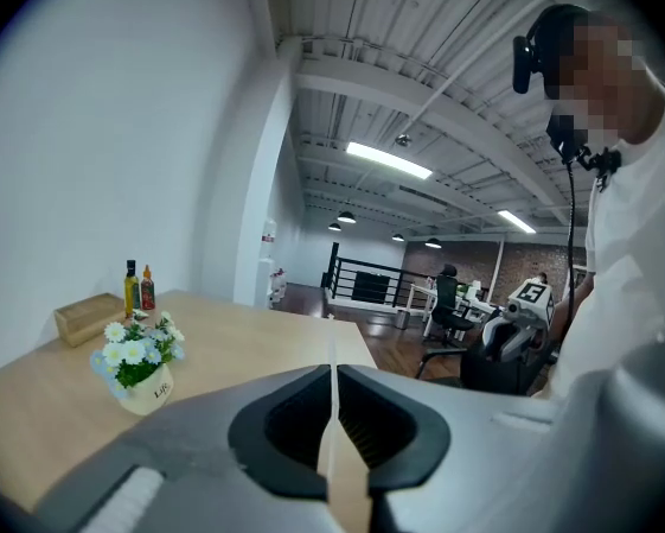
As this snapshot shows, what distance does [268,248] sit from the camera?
186.9 cm

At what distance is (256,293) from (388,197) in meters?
3.552

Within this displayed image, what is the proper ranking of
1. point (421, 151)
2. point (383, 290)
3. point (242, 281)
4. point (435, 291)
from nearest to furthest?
1. point (242, 281)
2. point (421, 151)
3. point (435, 291)
4. point (383, 290)

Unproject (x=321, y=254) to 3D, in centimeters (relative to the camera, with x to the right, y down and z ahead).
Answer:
(-25.6, -28.7, 430.3)

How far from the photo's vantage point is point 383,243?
14.272ft

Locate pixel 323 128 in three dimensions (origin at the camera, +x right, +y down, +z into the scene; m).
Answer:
(-0.127, -2.049, 2.298)

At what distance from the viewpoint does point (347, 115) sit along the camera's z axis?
1.945 metres

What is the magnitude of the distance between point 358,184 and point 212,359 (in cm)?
399.5

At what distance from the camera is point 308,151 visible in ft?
9.068

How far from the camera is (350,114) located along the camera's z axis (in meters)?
1.916

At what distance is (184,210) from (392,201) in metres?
4.433

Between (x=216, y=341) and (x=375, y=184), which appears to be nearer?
(x=216, y=341)

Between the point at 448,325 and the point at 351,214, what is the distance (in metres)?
2.994

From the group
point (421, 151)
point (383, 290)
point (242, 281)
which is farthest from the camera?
point (383, 290)

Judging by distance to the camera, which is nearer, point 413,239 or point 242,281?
point 242,281

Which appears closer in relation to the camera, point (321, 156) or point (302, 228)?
point (321, 156)

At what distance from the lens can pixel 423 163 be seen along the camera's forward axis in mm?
2567

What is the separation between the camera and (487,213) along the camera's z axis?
10.452ft

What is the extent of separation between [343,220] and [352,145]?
2335 mm

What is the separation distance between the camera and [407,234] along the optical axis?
14.710ft

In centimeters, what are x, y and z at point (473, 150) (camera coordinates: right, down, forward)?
(190.4, -157.8, 182.7)

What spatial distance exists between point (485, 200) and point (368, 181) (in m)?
2.534

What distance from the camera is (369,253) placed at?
4.318 metres
